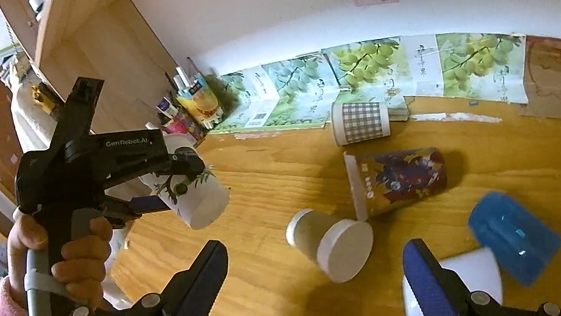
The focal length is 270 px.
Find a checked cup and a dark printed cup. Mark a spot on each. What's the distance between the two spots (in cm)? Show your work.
Checked cup: at (360, 123), depth ≈ 38.2 cm
Dark printed cup: at (395, 180), depth ≈ 28.1 cm
Offset across the image ≈ 8.1 cm
Depth offset = 38.2 − 28.1 = 10.1 cm
Straight-line distance = √(offset across the image² + depth offset²) = √(8.1² + 10.1²) = 12.9 cm
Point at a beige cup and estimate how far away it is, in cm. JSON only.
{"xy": [329, 242], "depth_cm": 25.9}
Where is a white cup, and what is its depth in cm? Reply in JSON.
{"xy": [479, 271], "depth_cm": 19.3}
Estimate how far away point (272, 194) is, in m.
0.43
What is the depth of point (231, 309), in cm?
32.4
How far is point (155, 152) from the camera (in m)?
0.17
